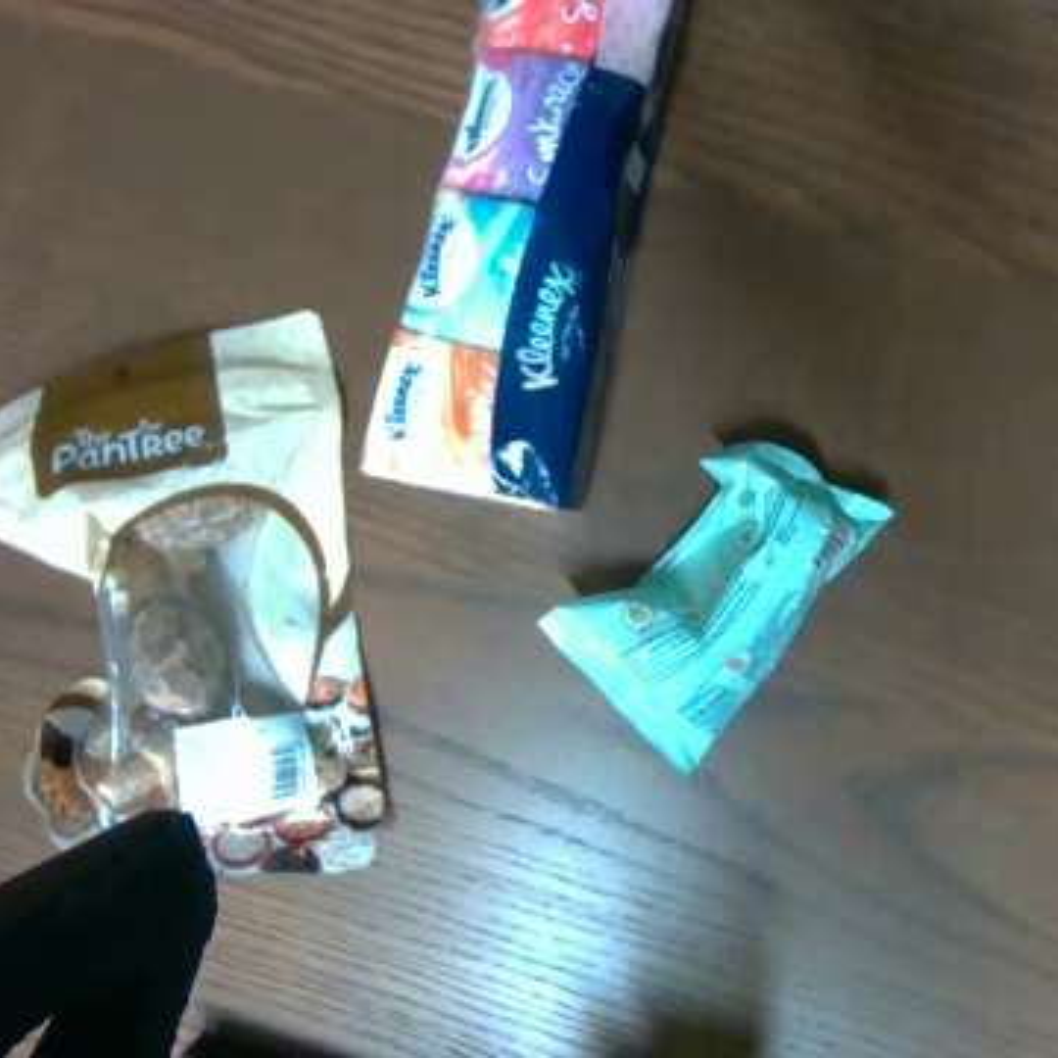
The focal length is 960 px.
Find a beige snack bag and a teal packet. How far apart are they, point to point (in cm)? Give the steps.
Beige snack bag: at (154, 471), depth ~ 35.6 cm
Teal packet: at (674, 642), depth ~ 34.6 cm
Difference across the image ~ 20.5 cm
Depth difference = 35.6 - 34.6 = 1.0 cm
Distance = sqrt(difference across the image**2 + depth difference**2) = sqrt(20.5**2 + 1.0**2) = 20.5 cm
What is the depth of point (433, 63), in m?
0.399
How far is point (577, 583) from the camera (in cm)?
39.0
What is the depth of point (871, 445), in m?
0.386
